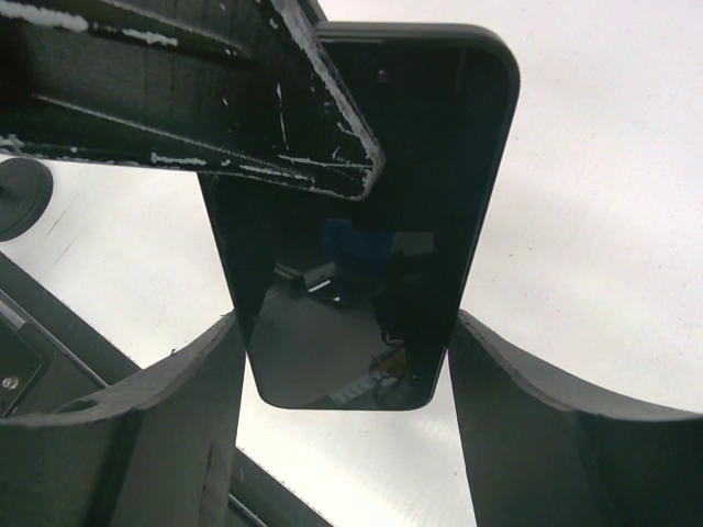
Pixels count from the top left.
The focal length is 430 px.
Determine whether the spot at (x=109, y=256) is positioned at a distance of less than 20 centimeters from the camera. No
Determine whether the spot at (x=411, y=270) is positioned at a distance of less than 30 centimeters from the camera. Yes
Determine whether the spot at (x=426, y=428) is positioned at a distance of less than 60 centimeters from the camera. Yes
